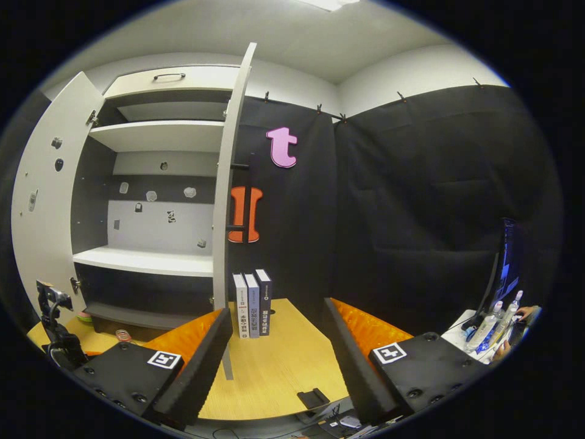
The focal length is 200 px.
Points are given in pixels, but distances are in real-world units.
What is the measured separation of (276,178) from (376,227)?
1.994ft

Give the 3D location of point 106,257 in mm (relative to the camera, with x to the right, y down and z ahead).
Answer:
(-528, 122, 357)

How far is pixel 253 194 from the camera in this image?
0.964 metres

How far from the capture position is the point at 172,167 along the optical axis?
631 millimetres

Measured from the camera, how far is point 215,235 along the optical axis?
0.745 feet

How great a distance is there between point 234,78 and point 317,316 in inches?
57.03

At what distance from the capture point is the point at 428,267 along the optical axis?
0.695 meters

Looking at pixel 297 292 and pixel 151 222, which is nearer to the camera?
pixel 151 222

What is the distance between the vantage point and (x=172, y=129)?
0.436 metres

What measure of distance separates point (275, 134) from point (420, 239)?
987 mm

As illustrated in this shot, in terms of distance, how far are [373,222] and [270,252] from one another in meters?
0.581

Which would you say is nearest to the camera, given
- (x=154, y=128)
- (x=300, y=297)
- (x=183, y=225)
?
(x=154, y=128)

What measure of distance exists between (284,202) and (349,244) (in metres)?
0.463

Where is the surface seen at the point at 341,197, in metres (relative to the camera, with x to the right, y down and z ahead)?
(0.305, -0.156, 1.173)

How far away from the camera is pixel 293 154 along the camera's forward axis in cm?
107.9

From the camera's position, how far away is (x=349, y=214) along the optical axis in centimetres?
110.7

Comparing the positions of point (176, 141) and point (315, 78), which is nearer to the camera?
point (176, 141)

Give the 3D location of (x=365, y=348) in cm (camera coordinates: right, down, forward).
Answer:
(4.0, 7.3, 7.4)

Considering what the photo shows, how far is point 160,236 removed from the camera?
0.618m

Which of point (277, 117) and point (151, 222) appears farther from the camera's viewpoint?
point (277, 117)

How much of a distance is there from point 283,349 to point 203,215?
25.71 inches

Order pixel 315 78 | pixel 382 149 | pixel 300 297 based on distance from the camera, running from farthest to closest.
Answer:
pixel 315 78, pixel 300 297, pixel 382 149

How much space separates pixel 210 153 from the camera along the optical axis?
0.690m
